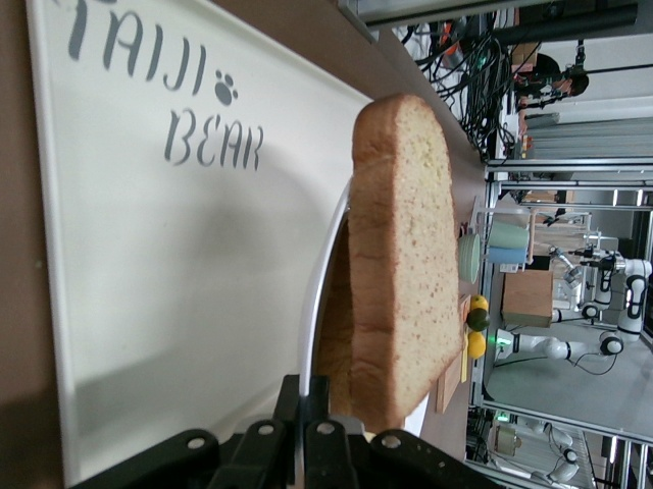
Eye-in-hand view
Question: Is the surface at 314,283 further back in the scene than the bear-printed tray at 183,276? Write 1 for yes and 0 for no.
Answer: 0

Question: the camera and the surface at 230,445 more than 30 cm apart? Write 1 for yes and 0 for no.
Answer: 0

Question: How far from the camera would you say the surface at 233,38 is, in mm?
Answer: Estimated at 244 mm.

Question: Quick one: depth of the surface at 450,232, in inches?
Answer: Its depth is about 9.2 in.

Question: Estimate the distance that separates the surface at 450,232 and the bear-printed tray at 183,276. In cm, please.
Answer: Best guess: 15.7 cm.

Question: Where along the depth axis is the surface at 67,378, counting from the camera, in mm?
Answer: The camera is 169 mm from the surface at 67,378.

